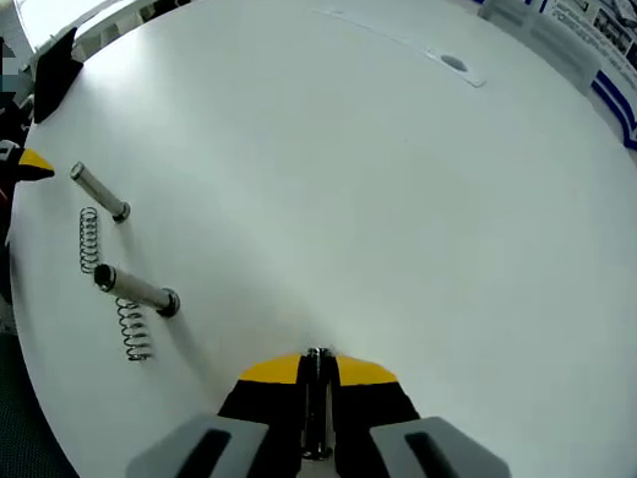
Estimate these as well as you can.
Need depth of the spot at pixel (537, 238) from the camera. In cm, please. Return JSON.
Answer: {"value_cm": 15.3}
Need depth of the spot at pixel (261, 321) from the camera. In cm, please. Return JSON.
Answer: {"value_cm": 12.8}
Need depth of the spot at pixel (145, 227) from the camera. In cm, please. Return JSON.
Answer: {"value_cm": 14.7}
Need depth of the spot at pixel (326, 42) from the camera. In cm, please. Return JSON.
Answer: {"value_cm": 24.9}
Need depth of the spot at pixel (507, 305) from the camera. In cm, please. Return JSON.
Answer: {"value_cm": 13.2}
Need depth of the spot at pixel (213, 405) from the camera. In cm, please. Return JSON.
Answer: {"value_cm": 10.9}
